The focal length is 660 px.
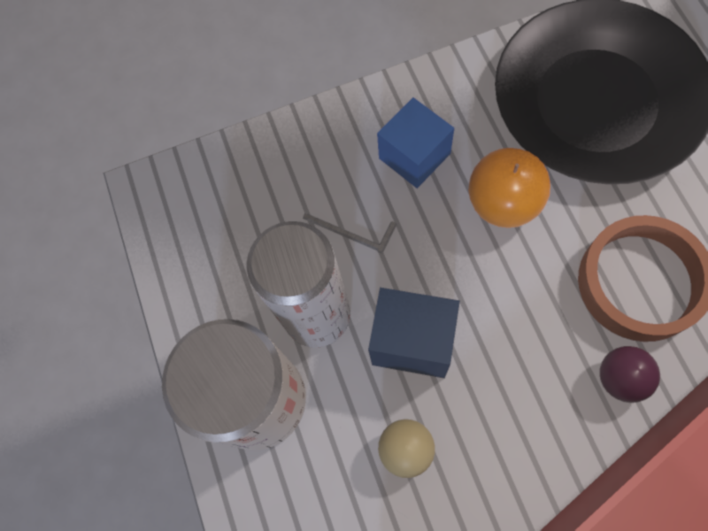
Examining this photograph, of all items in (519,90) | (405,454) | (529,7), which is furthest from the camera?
(529,7)

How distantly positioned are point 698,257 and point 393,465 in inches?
10.64

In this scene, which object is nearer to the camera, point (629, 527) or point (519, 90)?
point (629, 527)

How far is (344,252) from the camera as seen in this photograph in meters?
0.529

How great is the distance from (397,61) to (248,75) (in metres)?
0.328

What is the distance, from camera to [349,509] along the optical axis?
467 mm

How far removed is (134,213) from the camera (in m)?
0.553

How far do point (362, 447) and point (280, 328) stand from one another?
110mm

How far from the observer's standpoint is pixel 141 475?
1184 mm

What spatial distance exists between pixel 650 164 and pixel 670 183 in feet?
0.091

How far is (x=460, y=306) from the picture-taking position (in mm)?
508

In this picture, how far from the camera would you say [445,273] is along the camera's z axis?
0.517 meters

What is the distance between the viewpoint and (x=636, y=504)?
1.485ft

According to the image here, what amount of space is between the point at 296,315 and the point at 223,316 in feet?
0.435

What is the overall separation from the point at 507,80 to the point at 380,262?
187 millimetres

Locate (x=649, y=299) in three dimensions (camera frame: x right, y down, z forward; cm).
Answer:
(22.5, 2.6, 50.0)

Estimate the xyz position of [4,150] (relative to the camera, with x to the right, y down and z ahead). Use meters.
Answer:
(-0.756, -0.250, 1.419)

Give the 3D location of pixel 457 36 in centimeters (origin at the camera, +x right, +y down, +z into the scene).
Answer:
(22.7, -49.9, 143.0)

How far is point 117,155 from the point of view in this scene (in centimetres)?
139.6

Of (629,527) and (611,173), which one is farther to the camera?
(611,173)

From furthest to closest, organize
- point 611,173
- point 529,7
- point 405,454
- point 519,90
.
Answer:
point 529,7
point 519,90
point 611,173
point 405,454

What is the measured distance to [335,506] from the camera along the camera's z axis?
1.537 feet

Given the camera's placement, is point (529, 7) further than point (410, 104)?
Yes
